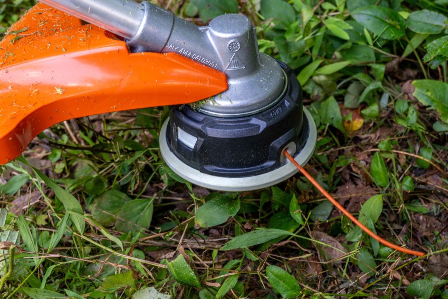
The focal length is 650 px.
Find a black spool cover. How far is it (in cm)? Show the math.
Location: (239, 136)
Edges: (170, 150), (307, 123)
Size in pixels = sqrt((307 - 170)^2 + (150 - 123)^2) = 140 px
Physical size: about 11.5 cm
Distance = focal length * physical size / size in pixels = 650 * 11.5 / 140 = 53.4 cm
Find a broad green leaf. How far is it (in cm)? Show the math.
Location: (255, 238)
Edges: (221, 247), (293, 234)
Size in pixels = sqrt((293 - 221)^2 + (247 - 234)^2) = 73 px
Physical size: about 6.1 cm
Distance = focal length * physical size / size in pixels = 650 * 6.1 / 73 = 54.3 cm
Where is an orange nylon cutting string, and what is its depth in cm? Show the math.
Location: (350, 215)
Edges: (284, 154), (423, 255)
Size in pixels = sqrt((423 - 284)^2 + (255 - 154)^2) = 172 px
Physical size: about 13.9 cm
Distance = focal length * physical size / size in pixels = 650 * 13.9 / 172 = 52.5 cm
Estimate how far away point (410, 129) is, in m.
0.67
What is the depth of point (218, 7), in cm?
72.1
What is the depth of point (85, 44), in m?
0.50
